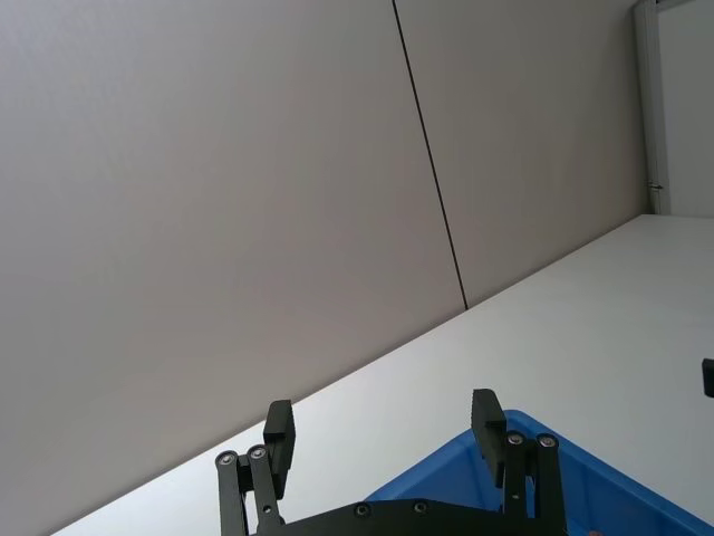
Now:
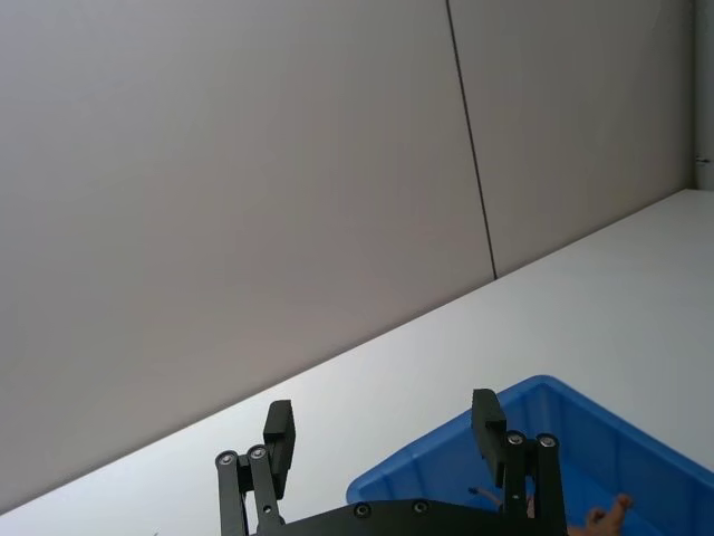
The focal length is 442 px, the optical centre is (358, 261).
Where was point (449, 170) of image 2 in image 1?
[415, 204]
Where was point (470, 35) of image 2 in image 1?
[429, 75]
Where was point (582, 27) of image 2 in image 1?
[536, 65]
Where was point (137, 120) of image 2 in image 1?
[98, 165]
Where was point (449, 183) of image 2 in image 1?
[415, 217]
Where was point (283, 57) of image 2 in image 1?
[247, 100]
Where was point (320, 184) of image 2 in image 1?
[287, 223]
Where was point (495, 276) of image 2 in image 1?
[466, 306]
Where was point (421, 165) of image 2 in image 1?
[387, 201]
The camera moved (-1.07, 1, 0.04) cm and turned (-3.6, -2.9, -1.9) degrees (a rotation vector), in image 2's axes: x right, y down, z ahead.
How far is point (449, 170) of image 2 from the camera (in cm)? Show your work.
Same point in image 1: (415, 204)
Lens distortion: small
Without the rotation = (415, 204) rotated by (3.6, 2.9, 1.9) degrees = (441, 177)
Shift in x = 441 - 449 = -8 px, too small to triangulate
Depth by eye ≈ 57.0 cm
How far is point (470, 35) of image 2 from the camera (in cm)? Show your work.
Same point in image 1: (429, 75)
Lens distortion: small
Without the rotation = (429, 75) rotated by (3.6, 2.9, 1.9) degrees = (461, 42)
Shift in x = 461 - 470 = -9 px, too small to triangulate
Depth by eye ≈ 54.0 cm
